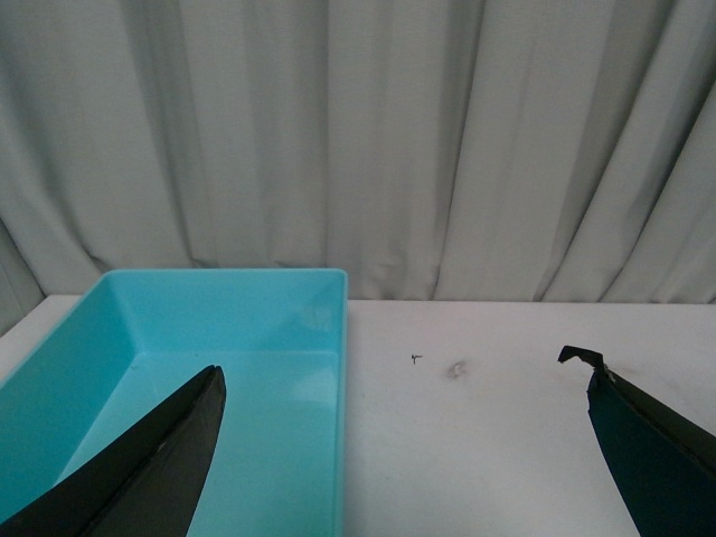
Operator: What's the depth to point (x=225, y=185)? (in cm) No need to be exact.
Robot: 47 cm
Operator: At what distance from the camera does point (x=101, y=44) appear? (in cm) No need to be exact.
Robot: 40 cm
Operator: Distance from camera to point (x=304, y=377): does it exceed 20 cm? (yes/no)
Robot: Yes
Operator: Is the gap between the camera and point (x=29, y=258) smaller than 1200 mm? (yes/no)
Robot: Yes
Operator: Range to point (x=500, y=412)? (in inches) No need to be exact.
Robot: 17 in
